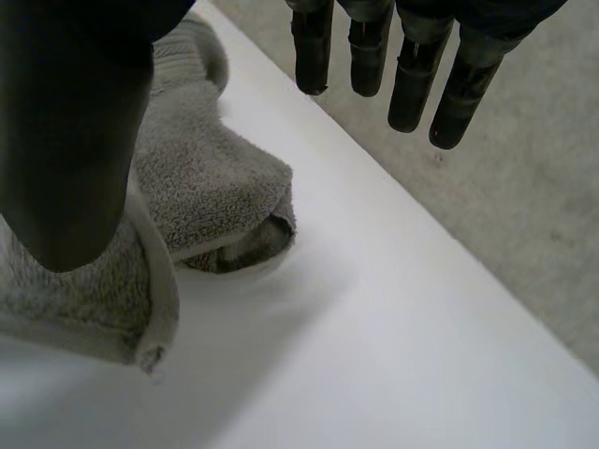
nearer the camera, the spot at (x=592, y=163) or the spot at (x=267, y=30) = spot at (x=592, y=163)
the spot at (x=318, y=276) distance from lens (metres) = 0.44
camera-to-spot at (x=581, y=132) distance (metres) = 0.49
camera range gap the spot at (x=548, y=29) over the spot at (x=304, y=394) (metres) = 0.14
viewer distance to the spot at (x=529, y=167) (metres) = 0.53
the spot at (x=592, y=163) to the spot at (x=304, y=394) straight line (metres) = 0.48
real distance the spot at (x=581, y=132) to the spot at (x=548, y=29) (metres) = 0.14
